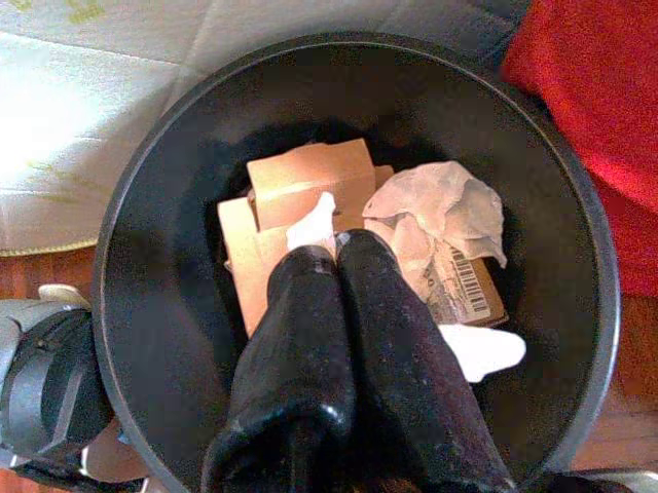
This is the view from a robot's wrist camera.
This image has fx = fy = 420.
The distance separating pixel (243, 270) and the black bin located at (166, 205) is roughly 0.077m.
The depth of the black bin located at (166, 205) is 0.306m.
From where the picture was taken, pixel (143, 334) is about 0.275m away.
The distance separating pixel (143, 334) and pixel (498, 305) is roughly 0.247m.
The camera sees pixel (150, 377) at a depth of 0.261m.
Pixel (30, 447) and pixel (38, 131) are 0.223m apart.
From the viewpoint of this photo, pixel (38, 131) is 0.312m away.
